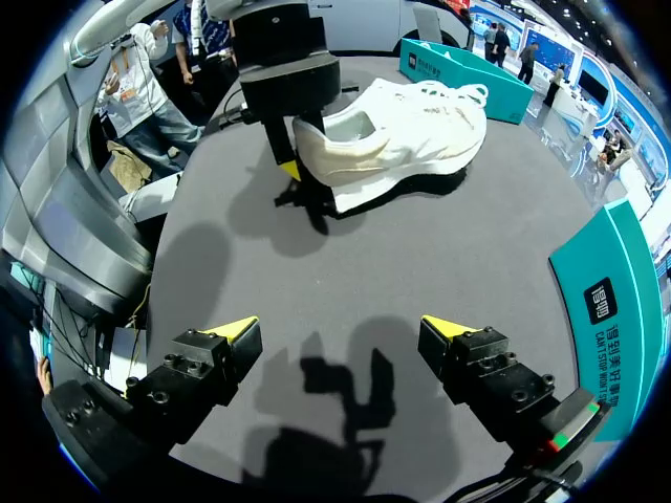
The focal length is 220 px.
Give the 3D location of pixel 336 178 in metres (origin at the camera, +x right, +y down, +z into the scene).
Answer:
(-0.005, -0.071, 0.244)

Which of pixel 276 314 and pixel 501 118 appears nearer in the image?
pixel 276 314

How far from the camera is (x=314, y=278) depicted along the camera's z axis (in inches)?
9.60

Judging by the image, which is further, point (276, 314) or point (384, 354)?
point (276, 314)

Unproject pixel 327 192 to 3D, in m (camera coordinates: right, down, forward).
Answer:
(-0.018, -0.069, 0.307)

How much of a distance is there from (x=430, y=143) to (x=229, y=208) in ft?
0.951

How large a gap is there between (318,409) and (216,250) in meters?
0.228

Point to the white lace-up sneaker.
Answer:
(405, 131)

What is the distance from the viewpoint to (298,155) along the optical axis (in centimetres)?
23.9

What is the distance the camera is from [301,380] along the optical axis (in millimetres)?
187

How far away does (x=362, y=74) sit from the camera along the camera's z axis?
580mm

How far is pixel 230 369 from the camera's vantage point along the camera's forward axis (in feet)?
0.244

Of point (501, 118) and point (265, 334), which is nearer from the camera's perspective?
point (265, 334)

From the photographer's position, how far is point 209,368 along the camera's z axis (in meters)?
0.061

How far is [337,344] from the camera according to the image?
0.207 meters

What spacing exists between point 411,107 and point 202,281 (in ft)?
1.107

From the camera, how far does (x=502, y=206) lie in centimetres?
28.9

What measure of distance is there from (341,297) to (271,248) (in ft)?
0.344
